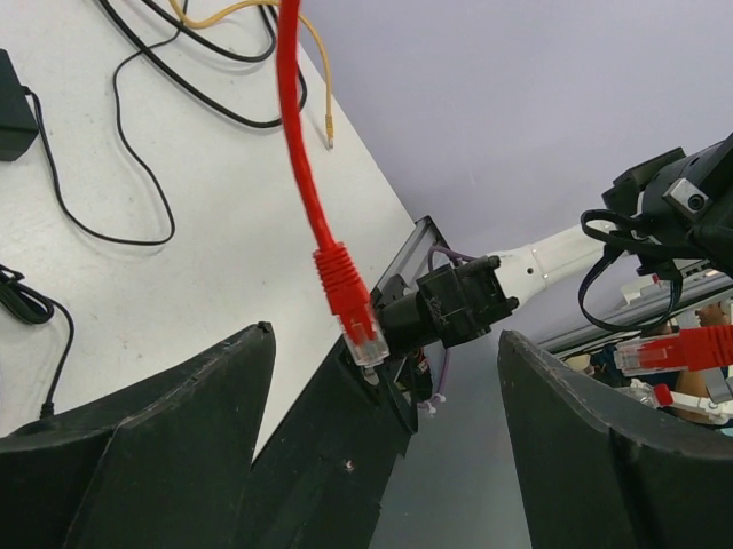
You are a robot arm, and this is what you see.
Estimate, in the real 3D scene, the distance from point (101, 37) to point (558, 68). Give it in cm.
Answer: 54.8 cm
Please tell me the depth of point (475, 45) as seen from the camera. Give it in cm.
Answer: 68.9 cm
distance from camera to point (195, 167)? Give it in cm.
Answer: 45.1 cm
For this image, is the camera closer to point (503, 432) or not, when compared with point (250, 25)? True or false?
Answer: false
